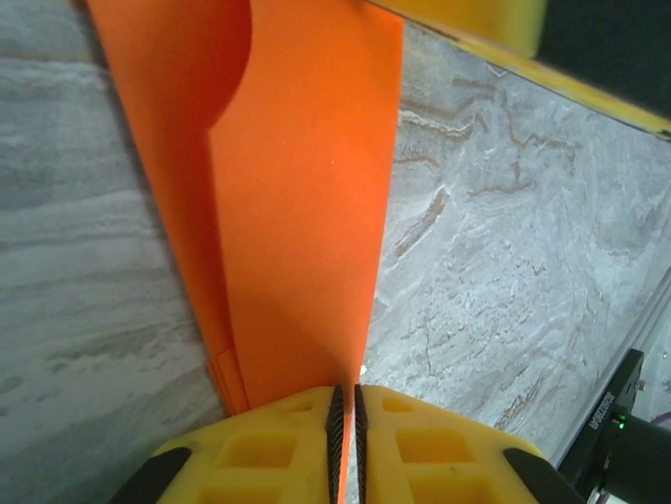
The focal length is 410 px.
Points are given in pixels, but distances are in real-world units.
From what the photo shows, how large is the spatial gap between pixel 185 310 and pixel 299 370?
0.03 metres

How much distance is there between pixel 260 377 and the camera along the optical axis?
0.08 m

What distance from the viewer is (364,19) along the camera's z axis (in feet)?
0.24

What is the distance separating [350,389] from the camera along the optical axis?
0.10m

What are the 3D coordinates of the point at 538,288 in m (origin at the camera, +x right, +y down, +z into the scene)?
(0.085, 0.015, 0.175)

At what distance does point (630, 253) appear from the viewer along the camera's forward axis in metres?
0.29

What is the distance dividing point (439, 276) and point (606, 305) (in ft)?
0.70

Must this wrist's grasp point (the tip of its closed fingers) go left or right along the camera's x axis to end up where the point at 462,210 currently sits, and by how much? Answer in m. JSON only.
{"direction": "right", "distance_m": 0.034}

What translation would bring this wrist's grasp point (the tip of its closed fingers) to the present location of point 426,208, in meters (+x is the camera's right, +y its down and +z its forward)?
(0.021, -0.046, 0.014)

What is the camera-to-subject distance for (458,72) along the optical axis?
0.10 metres

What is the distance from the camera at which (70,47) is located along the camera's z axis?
49 mm

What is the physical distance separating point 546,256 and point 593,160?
57 mm

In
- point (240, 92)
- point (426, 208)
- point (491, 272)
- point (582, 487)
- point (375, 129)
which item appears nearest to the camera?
point (240, 92)

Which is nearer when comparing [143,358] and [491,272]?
[143,358]

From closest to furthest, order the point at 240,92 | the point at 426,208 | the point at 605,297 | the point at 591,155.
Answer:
the point at 240,92
the point at 426,208
the point at 591,155
the point at 605,297

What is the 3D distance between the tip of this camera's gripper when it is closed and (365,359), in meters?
0.01

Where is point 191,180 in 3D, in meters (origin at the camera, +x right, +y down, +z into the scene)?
(-0.022, -0.011, 0.061)

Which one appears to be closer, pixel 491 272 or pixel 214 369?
pixel 214 369

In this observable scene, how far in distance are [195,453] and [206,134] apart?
48 millimetres

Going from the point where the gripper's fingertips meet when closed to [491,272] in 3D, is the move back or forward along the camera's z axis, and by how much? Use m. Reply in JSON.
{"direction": "forward", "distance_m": 0.048}

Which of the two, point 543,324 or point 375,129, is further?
point 543,324

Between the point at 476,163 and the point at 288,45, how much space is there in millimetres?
72

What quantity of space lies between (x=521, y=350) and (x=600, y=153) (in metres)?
0.10

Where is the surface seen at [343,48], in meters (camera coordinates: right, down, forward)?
(0.000, -0.036, 0.073)

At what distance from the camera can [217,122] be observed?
0.200 ft

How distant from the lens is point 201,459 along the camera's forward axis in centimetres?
6.0

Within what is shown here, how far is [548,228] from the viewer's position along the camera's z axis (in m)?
0.17
